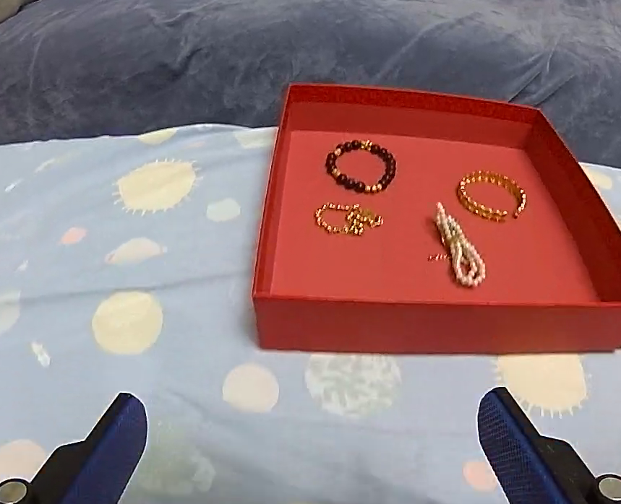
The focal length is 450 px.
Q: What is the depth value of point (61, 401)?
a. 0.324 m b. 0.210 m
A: b
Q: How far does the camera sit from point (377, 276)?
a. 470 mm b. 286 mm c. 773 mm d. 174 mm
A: b
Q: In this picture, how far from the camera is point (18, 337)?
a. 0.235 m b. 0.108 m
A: a
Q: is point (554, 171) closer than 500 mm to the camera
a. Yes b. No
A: a
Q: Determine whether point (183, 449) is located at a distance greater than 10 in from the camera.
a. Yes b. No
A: b
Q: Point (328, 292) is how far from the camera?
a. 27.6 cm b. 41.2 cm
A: a
